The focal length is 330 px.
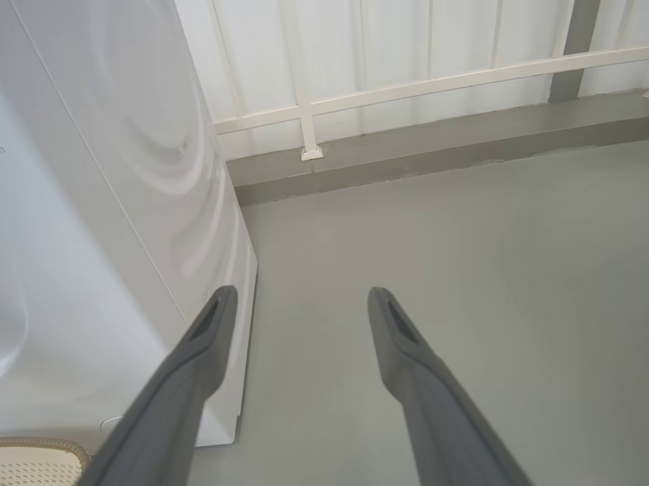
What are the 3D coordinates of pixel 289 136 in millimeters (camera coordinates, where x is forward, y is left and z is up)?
(1033, 116, 337)

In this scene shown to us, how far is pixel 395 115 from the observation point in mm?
1083

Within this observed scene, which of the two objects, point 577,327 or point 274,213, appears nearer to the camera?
point 577,327

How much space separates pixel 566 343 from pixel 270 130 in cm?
88.4

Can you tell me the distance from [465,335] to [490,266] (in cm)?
17.3

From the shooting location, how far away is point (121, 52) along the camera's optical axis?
29.0cm

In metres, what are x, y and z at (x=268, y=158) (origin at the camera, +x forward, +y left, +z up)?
(1.042, 0.184, 0.272)

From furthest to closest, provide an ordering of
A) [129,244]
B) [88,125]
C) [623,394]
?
1. [623,394]
2. [129,244]
3. [88,125]

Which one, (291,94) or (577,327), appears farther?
(291,94)

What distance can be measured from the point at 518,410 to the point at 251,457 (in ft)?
1.153

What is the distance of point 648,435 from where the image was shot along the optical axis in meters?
0.394

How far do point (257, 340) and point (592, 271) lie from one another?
596 mm

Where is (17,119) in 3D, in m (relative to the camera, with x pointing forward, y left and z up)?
(0.175, 0.185, 0.075)

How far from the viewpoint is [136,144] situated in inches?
11.74

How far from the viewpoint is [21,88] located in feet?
0.585

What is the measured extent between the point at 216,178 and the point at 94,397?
1.134 feet

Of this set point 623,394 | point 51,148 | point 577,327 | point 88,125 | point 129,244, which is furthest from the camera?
point 577,327

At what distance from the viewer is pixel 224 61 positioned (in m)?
0.878

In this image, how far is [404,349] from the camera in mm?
81

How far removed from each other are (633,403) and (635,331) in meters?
0.124

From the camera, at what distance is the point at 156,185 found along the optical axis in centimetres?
32.5

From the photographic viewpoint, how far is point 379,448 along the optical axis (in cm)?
42.2

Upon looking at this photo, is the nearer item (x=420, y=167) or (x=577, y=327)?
(x=577, y=327)
